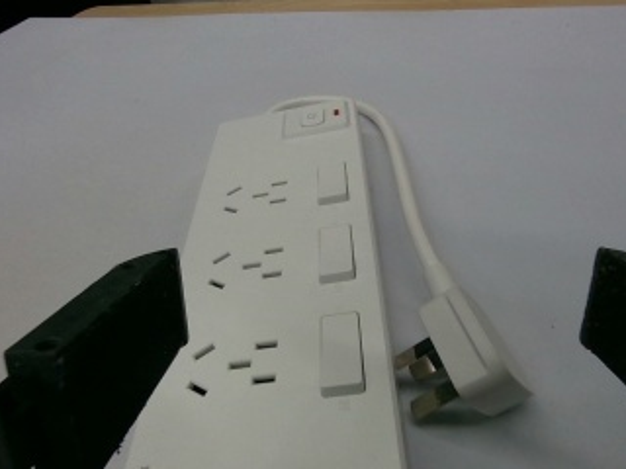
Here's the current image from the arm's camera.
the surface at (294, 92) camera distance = 32.3 cm
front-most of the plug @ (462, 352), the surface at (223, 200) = the plug @ (462, 352)
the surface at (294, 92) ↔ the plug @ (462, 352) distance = 25.2 cm
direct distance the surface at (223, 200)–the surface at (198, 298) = 5.8 cm
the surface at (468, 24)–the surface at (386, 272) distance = 25.6 cm
